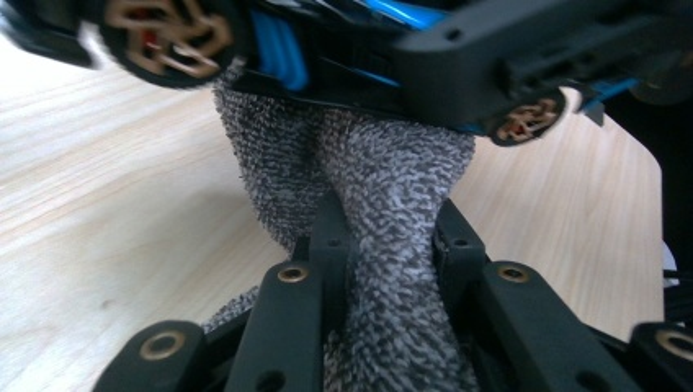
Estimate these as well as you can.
Which has more distance from the camera: point (143,147) or the cloth seen at (384,188)? Reply in plain English.
The farther one is point (143,147).
What's the depth of point (489,218) in this frame? Reply in plain English.
It's about 0.215 m away.
I want to know how far point (482,105) is from the camera. Reply in plain English.
It's 0.074 m away.
Is it point (152,289) or point (242,146) that's farther from the camera? Reply in plain English.
The farther one is point (152,289).
I'd like the distance from the camera to point (563,77). Reply in plain English.
It's roughly 0.066 m from the lens.
Range to point (396,204)? Reply in plain English.
Roughly 0.074 m from the viewpoint.
